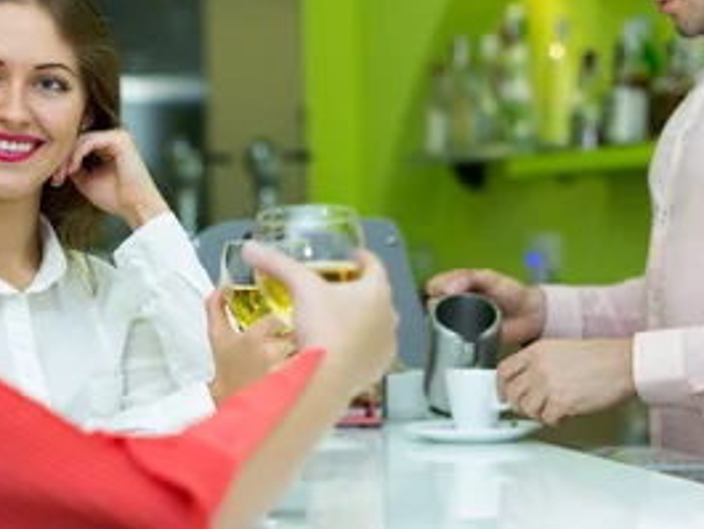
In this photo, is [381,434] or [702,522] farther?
[381,434]

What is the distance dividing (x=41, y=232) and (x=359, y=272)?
1157 mm

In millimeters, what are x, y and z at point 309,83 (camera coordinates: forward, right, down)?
(5444, -125, -534)

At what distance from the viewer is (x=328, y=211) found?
1.45m

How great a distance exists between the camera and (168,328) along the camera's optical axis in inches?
92.1

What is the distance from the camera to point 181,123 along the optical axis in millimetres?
9615

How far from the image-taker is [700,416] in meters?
2.41

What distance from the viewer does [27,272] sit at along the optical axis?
240 cm

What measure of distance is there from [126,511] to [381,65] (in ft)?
14.0

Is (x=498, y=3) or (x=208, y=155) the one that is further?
(x=208, y=155)

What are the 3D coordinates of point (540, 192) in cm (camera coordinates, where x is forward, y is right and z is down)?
(475, 48, -18)

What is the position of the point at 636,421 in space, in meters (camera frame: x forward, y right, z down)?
(4.17, 0.63, 0.35)

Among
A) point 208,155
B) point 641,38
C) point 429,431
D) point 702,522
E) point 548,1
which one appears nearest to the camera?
point 702,522

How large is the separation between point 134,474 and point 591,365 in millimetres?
1185

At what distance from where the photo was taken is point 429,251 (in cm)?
523

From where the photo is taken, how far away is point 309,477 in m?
1.89

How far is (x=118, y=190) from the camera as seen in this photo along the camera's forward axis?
7.99 ft

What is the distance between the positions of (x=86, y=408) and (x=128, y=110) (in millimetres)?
7543

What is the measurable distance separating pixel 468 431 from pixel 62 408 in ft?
1.64

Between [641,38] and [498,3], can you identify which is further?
[498,3]

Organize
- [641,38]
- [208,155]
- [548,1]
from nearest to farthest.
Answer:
[641,38] < [548,1] < [208,155]

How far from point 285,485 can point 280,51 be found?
8.63 m

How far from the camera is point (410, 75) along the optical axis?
16.5 feet
